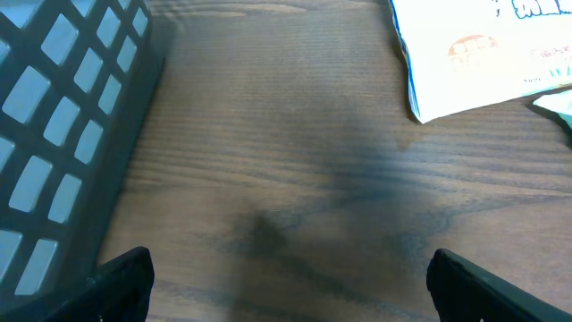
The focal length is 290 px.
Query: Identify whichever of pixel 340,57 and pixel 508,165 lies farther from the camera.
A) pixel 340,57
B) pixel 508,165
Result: A
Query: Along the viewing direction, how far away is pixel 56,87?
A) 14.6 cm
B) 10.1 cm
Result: A
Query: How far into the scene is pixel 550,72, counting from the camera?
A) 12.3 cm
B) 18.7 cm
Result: B
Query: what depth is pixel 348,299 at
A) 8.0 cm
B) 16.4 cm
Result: B
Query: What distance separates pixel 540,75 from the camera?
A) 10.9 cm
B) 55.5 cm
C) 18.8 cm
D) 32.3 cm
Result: C
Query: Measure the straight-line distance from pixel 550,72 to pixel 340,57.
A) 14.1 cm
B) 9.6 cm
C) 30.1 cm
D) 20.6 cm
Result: A
